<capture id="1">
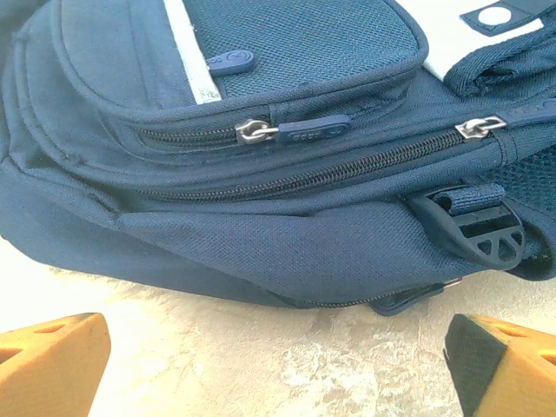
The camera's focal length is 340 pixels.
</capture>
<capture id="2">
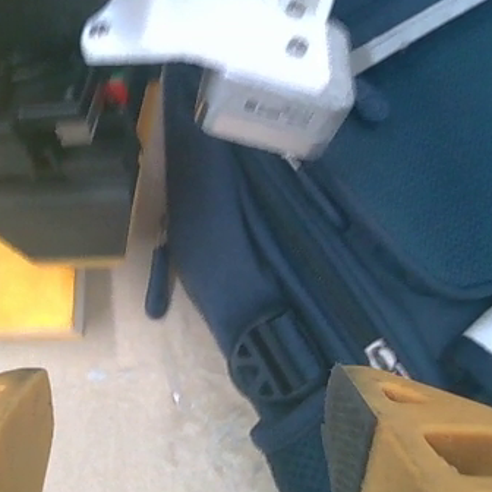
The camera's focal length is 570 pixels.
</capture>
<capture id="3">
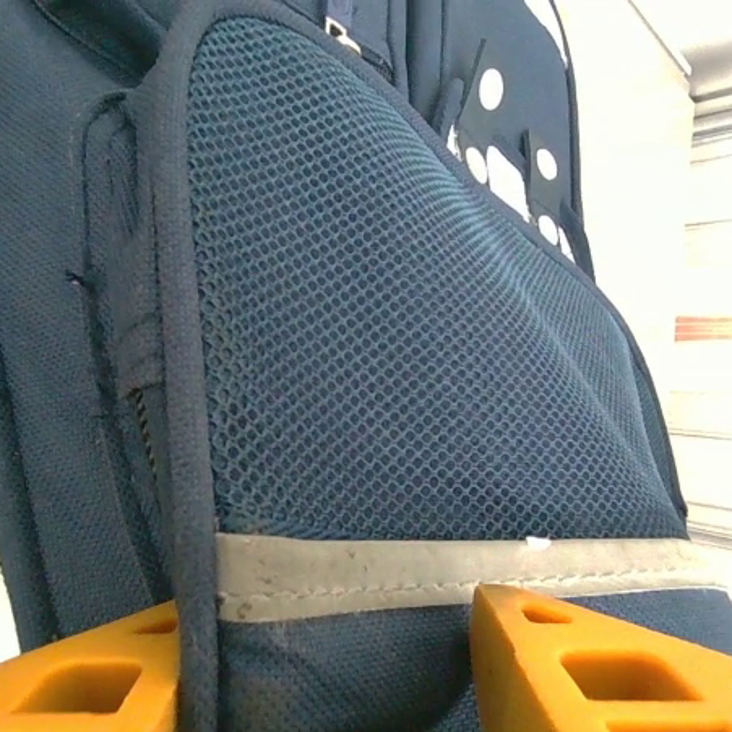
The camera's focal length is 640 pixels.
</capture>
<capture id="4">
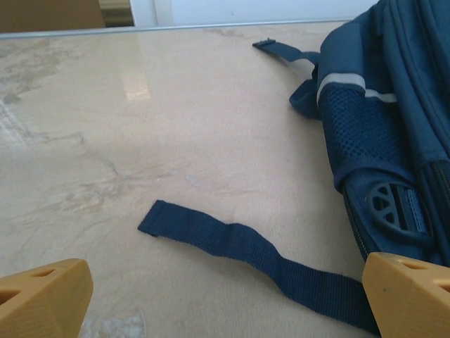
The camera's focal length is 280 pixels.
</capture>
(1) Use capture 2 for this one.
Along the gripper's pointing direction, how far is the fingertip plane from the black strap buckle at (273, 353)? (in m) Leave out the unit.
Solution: 0.09
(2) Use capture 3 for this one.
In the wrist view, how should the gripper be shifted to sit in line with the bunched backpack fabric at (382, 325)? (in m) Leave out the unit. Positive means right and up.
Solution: 0.00, 0.04
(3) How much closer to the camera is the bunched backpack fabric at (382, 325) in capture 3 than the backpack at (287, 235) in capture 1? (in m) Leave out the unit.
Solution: 0.02
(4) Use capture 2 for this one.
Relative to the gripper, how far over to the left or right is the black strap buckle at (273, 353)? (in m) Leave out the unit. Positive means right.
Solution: 0.03
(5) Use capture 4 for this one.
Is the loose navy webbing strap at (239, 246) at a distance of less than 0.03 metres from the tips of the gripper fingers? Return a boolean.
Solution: False
